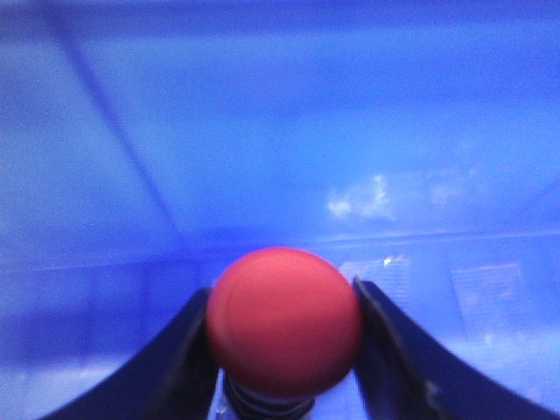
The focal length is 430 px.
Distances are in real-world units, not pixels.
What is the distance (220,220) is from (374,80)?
0.257 feet

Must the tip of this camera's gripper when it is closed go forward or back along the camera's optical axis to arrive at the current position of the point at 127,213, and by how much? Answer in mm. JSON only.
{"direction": "forward", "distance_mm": 26}

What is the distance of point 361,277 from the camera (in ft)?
0.605

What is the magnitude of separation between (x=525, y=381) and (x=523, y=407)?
0.127m

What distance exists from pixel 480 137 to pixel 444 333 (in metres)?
0.092

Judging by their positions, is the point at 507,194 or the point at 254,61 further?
the point at 507,194

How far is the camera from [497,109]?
4.32 inches

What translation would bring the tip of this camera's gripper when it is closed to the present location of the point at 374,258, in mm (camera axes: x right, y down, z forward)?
(39, -7, 69)

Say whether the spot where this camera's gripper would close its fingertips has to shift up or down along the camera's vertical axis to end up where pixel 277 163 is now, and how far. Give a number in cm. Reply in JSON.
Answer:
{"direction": "up", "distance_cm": 4.3}

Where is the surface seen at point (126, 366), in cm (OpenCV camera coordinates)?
(-2.8, 3.0, 7.8)

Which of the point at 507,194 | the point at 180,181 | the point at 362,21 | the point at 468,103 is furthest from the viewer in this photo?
the point at 507,194

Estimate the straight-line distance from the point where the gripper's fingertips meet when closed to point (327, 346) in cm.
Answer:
2.7

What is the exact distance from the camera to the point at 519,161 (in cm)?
13.3

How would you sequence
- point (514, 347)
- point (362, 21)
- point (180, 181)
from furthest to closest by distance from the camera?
point (514, 347)
point (180, 181)
point (362, 21)

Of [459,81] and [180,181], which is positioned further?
[180,181]

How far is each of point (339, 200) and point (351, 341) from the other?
6.2cm

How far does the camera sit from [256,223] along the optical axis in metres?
0.158

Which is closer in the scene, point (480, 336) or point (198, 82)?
point (198, 82)

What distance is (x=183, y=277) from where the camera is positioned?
0.599ft

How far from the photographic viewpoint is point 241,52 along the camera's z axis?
8.8cm

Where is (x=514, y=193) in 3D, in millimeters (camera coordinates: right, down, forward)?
(82, -3, 153)

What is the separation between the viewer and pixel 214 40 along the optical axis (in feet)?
0.277

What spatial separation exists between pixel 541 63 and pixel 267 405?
0.101m

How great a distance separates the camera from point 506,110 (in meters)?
0.110

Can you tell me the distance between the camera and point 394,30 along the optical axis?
8.5 cm

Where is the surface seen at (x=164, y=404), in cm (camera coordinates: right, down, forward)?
(-2.1, 3.6, 7.7)

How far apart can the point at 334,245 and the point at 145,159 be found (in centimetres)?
9.4
